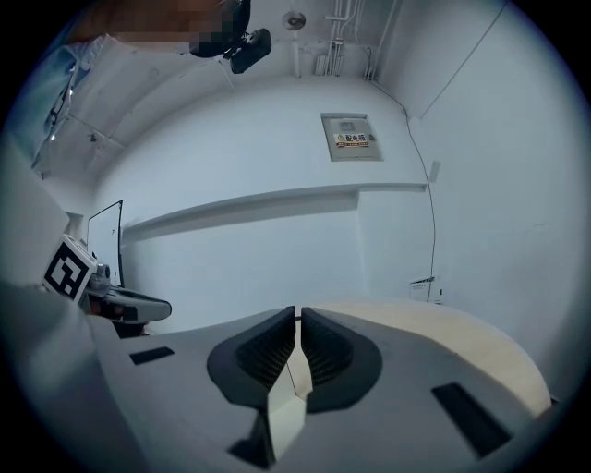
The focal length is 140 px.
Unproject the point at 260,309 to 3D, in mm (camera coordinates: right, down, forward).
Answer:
(-319, 620, 1071)

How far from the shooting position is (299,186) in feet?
3.281

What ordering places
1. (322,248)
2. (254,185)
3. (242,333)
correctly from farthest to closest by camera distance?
(322,248) → (254,185) → (242,333)

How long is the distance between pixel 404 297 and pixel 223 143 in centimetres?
210.2

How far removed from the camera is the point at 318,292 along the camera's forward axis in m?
1.086

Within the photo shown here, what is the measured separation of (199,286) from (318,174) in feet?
4.639

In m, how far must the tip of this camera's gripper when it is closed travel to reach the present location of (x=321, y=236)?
1.040

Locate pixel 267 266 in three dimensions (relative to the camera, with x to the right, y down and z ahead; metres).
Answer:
(-0.256, 0.249, 1.106)

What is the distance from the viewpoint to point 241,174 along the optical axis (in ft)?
3.350

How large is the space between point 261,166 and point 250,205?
1.106 ft

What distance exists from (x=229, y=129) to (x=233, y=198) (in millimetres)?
764

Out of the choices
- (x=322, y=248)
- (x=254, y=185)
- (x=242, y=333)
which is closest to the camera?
(x=242, y=333)

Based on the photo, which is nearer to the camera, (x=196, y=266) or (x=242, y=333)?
(x=242, y=333)

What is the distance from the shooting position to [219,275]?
1098mm

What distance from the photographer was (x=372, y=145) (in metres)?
1.082

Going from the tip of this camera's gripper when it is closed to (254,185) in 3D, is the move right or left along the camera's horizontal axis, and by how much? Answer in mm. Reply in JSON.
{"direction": "left", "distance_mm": 333}

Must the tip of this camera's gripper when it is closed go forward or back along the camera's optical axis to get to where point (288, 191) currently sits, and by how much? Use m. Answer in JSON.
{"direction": "forward", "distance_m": 0.928}

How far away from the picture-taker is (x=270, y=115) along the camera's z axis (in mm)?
1094

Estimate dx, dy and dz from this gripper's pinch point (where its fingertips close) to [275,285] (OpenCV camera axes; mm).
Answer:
(-182, 353, 985)

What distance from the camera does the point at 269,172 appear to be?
1.017 m

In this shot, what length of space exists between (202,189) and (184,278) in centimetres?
85.3

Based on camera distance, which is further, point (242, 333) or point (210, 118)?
point (210, 118)

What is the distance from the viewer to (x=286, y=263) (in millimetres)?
1108

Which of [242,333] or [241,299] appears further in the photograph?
[241,299]

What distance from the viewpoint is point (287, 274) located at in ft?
3.608

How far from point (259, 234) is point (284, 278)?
0.420 meters

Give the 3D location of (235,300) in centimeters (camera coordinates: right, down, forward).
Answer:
(-54.8, 55.6, 107.9)
